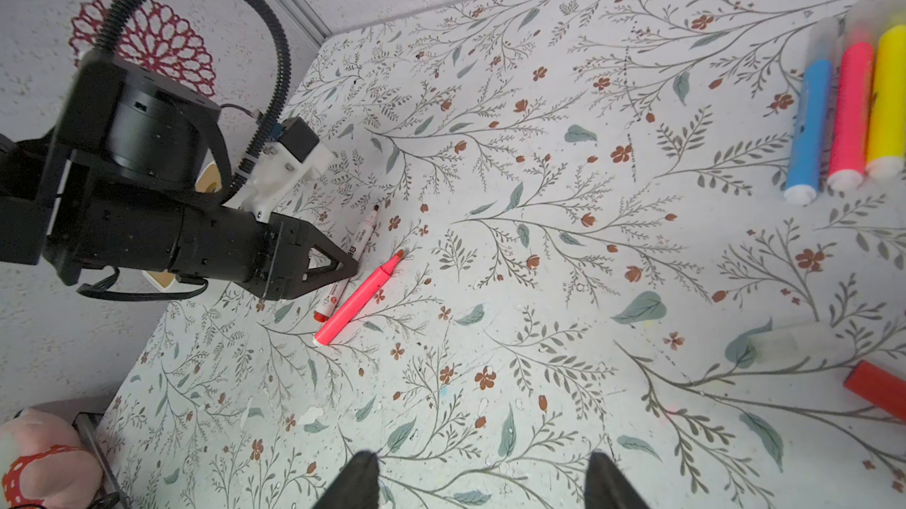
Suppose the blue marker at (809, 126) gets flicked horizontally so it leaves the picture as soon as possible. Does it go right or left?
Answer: right
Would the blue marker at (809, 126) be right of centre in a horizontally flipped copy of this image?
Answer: no
